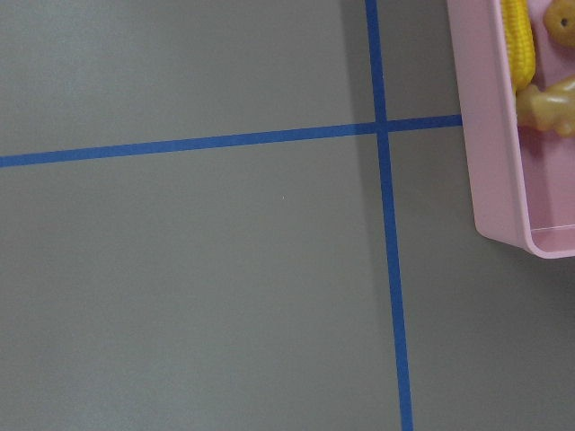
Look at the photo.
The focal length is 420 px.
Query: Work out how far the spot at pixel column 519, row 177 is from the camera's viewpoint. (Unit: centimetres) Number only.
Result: 25.6
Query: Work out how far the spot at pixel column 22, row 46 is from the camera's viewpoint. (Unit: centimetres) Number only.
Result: 37.7
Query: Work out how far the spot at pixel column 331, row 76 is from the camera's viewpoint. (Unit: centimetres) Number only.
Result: 36.4
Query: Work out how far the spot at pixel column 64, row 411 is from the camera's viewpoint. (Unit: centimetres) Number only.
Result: 37.4
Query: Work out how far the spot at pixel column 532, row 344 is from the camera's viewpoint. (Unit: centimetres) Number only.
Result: 35.6
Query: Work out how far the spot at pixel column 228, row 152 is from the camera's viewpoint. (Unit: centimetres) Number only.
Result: 36.8
